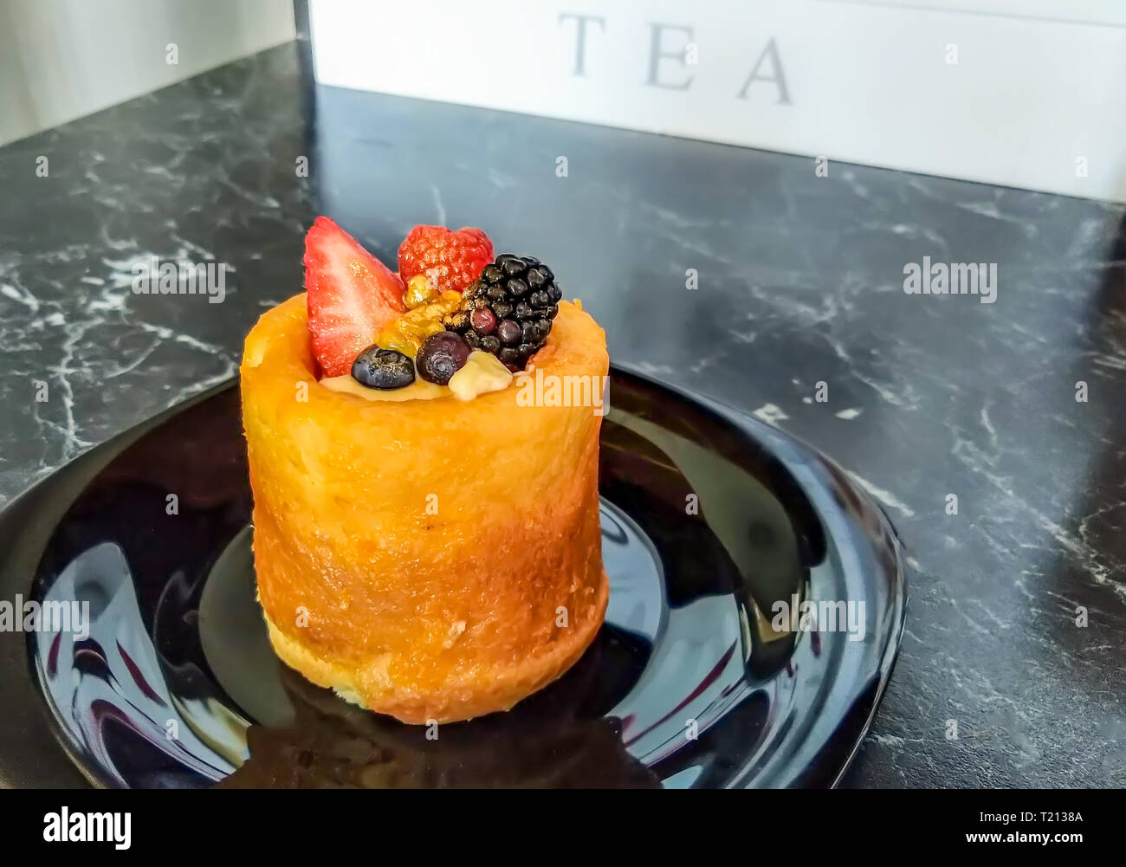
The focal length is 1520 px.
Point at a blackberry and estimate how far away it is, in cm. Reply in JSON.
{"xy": [509, 310], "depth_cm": 29.9}
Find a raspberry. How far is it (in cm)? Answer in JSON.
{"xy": [445, 255], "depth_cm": 31.0}
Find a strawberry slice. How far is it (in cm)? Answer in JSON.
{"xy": [346, 296], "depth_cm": 30.4}
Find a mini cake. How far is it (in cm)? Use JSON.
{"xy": [426, 474], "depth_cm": 28.9}
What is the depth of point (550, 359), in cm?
30.6
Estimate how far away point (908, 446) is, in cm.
41.2
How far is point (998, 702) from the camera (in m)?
0.319
